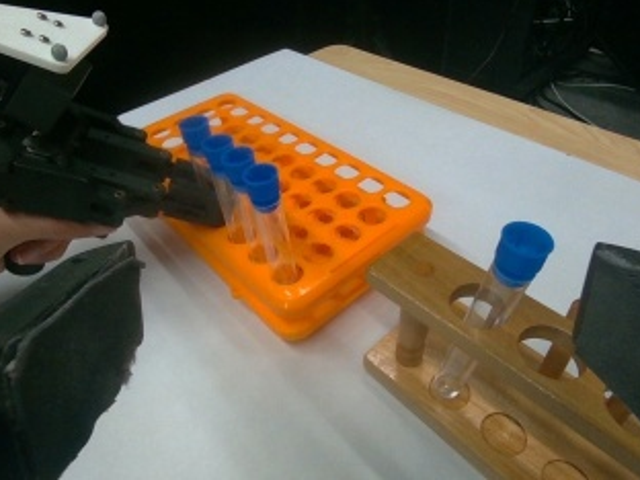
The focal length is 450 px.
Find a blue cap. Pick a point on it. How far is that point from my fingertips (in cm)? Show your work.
Where the fingertips would meet: at (346, 259), depth: about 11.2 cm
Blue cap: at (524, 249), depth: about 14.3 cm
Forward = object depth - fingertip depth = 14.3 - 11.2 = 3.1 cm
Right of the fingertips: about 6.0 cm
Down from the fingertips: about -0.1 cm
Straight-line distance = sqrt(forward^2 + right^2 + down^2) = sqrt(3.1^2 + 6.0^2 + (-0.1)^2) = 6.8 cm
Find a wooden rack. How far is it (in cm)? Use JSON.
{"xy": [540, 423], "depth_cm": 20.7}
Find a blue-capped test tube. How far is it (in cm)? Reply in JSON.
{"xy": [236, 158], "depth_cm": 21.8}
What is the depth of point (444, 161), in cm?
39.5
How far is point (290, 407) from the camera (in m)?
0.240
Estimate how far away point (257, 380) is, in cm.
25.3
